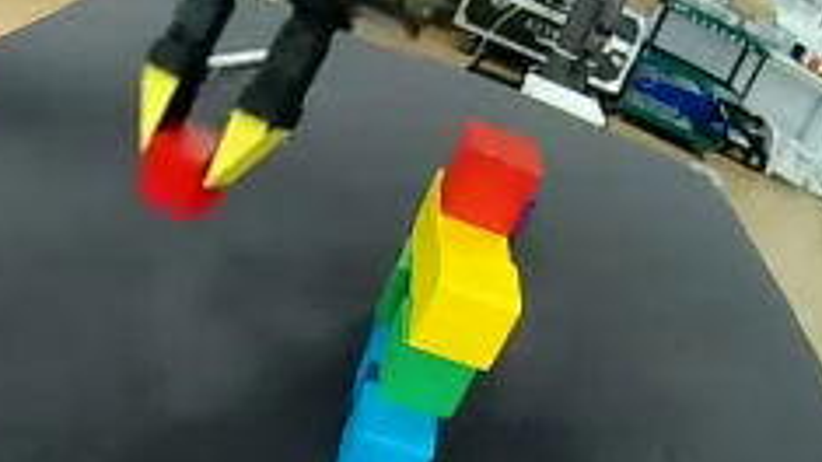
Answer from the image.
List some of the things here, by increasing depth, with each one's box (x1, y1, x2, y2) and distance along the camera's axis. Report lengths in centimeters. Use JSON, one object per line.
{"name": "yellow block", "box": [409, 172, 521, 371], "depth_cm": 24.7}
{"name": "green block", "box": [381, 298, 479, 420], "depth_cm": 26.8}

